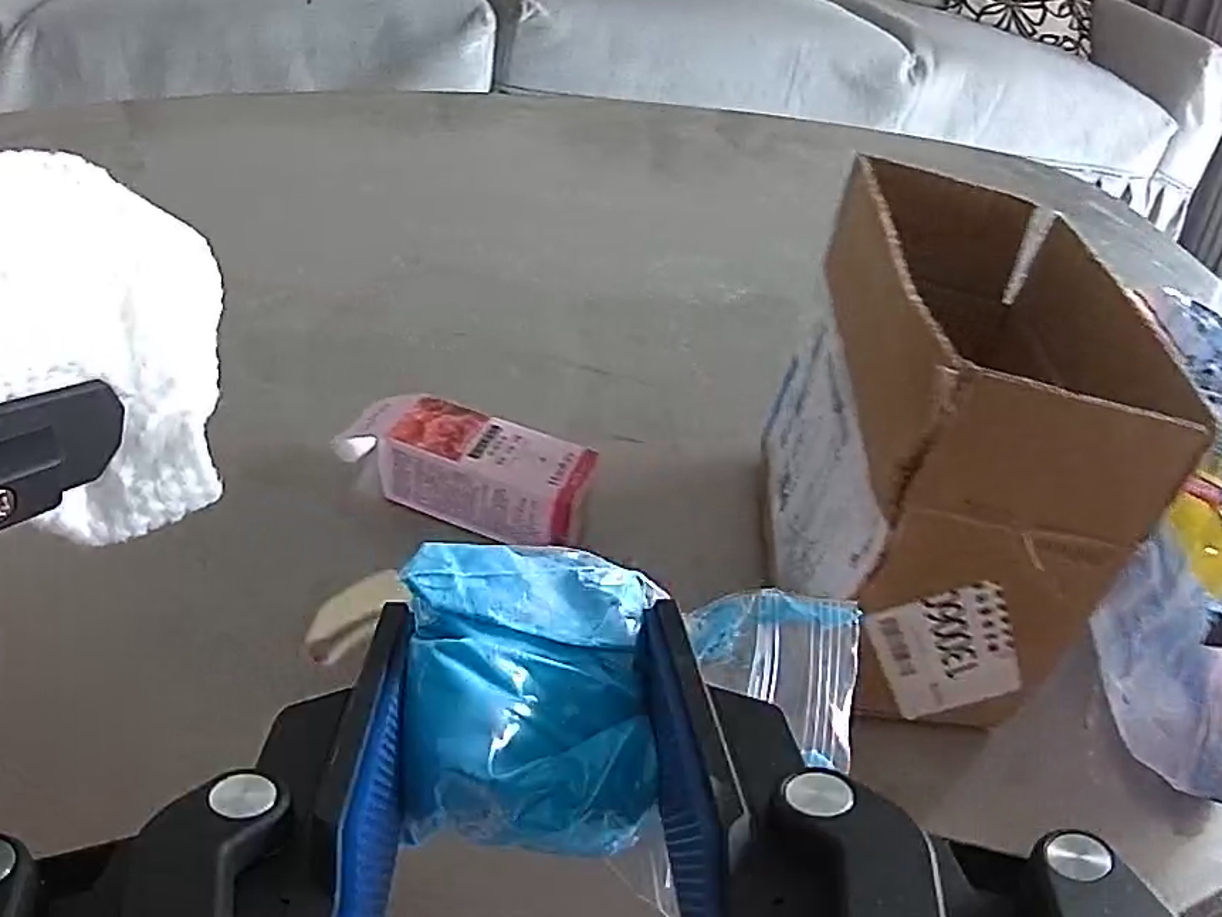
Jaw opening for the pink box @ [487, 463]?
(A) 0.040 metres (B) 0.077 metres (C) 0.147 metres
A
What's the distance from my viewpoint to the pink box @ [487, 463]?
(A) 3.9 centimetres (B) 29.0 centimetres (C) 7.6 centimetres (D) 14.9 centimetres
B
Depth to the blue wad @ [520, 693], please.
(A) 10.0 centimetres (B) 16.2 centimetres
A
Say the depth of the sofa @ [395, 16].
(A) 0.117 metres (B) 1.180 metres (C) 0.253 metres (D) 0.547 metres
B
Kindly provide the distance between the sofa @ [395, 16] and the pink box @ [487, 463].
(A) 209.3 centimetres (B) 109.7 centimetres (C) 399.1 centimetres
B
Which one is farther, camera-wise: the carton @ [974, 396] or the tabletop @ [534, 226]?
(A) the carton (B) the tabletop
B
